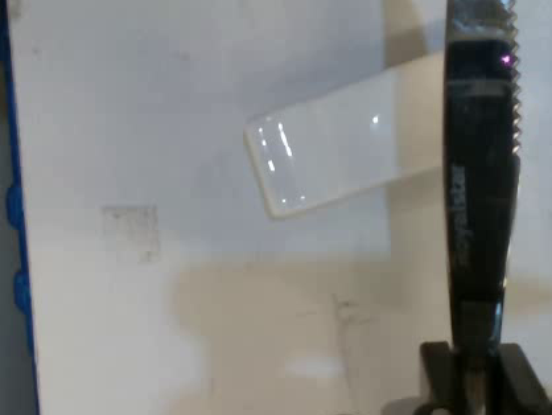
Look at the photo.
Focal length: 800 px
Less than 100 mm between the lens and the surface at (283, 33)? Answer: no
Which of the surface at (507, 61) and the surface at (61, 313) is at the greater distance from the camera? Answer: surface at (61, 313)
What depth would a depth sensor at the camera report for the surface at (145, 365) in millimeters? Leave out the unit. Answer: 270
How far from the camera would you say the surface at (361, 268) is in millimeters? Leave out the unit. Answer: 251
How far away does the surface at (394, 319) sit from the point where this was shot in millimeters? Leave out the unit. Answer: 249
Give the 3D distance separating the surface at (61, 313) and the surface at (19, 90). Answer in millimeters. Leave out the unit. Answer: 76
